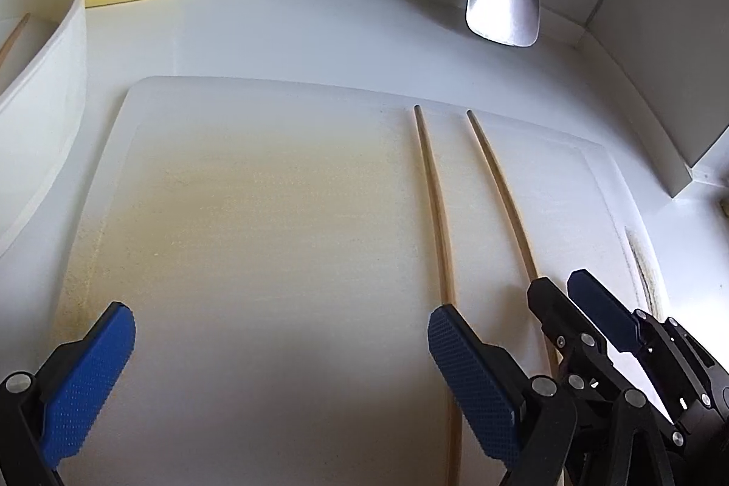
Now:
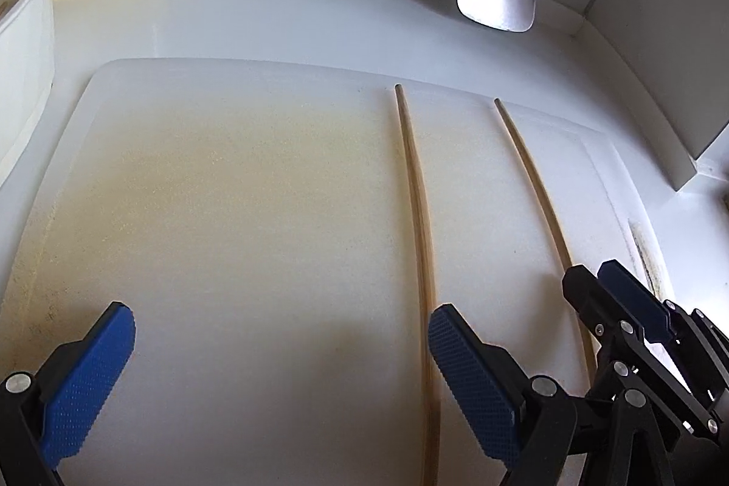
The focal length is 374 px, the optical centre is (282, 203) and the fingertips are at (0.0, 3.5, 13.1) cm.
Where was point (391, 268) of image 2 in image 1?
[414, 277]
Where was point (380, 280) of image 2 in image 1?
[406, 287]
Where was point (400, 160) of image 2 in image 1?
[421, 178]
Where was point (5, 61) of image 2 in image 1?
[50, 80]
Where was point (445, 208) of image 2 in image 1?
[463, 222]
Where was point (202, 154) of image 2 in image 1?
[241, 173]
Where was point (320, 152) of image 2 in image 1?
[349, 172]
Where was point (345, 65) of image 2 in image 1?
[366, 85]
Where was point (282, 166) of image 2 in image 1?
[315, 185]
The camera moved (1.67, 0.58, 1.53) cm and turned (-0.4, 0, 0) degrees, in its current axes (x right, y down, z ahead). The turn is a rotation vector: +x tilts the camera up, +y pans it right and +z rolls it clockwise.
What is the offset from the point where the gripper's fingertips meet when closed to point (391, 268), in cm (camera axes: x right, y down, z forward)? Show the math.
Same point in image 1: (414, 277)
Lens distortion: too large to triangulate
Depth by eye ≈ 14.0 cm
Right of the camera = (x - centre x) * depth / focal length = (391 - 282) * 14.0 / 374 = 4.1 cm
Down from the camera = (y - centre y) * depth / focal length = (268 - 203) * 14.0 / 374 = 2.4 cm
From the fingertips = (right, down, depth) - fingertips = (4.1, 2.4, 14.0) - (0.0, 3.5, 13.1) = (4.1, -1.1, 0.9) cm
Between the fingers? maybe
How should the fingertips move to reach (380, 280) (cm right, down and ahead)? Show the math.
Same point in image 1: (406, 287)
Lens distortion: too large to triangulate
Depth by eye ≈ 13.8 cm
Right of the camera ≈ 3.8 cm
Down from the camera ≈ 2.9 cm
From the fingertips = (right, down, depth) - fingertips = (3.8, 2.9, 13.8) - (0.0, 3.5, 13.1) = (3.8, -0.6, 0.7) cm
Between the fingers? maybe
